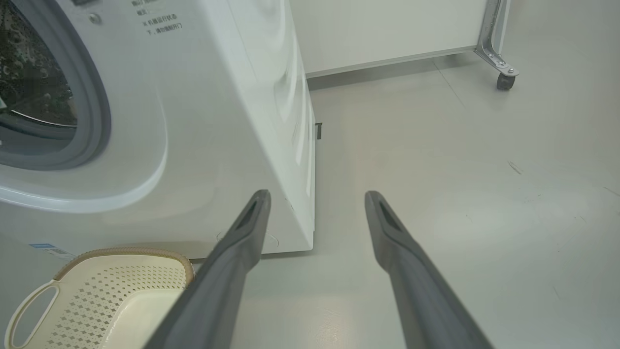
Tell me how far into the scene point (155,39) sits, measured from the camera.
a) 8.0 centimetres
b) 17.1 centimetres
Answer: b)
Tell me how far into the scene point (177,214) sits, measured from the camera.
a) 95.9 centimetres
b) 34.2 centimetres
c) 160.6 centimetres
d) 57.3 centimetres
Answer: b)
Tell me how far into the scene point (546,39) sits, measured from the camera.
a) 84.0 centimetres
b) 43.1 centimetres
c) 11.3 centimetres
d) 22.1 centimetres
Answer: a)
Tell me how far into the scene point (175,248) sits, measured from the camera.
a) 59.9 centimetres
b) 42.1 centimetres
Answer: b)
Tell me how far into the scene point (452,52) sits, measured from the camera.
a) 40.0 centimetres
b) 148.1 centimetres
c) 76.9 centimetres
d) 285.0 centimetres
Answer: c)
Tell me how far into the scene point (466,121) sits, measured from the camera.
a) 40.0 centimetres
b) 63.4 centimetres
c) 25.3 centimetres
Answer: b)
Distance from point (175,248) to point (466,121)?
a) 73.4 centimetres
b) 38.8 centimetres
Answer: a)
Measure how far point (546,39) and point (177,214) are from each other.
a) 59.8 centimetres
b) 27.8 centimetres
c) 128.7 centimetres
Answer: c)
